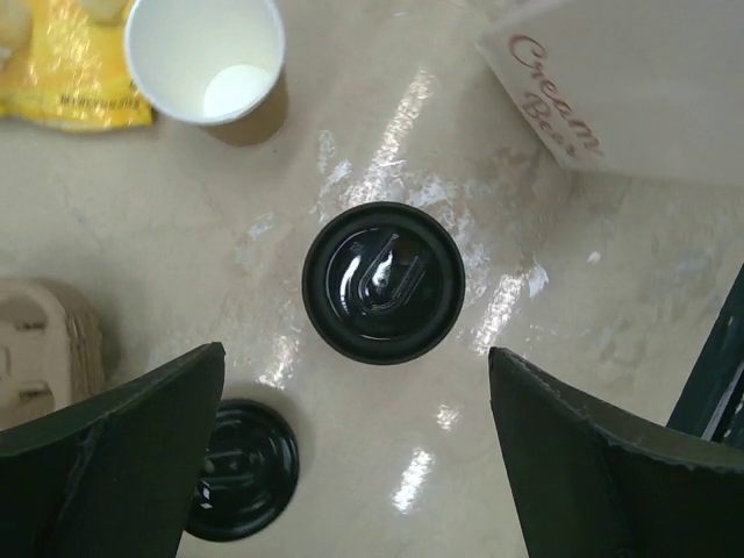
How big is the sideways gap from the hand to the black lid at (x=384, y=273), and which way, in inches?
0.4 in to the right, approximately.
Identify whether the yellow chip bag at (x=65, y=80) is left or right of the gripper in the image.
From what I can see, left.
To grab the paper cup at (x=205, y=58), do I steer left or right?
Going by the photo, left.
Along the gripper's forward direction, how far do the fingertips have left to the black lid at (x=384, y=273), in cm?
Roughly 8.2 cm.
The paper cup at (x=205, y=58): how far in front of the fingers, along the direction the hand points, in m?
Roughly 0.235 m ahead of the tips.
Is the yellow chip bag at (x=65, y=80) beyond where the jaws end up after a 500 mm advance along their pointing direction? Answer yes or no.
No
